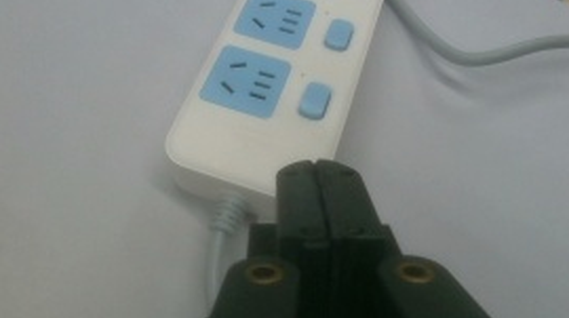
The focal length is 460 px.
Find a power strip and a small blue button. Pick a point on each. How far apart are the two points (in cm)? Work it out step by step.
Power strip: at (262, 114), depth ~ 20.3 cm
Small blue button: at (315, 100), depth ~ 20.6 cm
Gap in the image plane ~ 2.5 cm
Depth gap = 20.6 - 20.3 = 0.3 cm
Distance = sqrt(gap in the image plane**2 + depth gap**2) = sqrt(2.5**2 + 0.3**2) = 2.5 cm
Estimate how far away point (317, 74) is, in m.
0.215
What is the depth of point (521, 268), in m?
0.208
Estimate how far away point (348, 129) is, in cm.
23.7
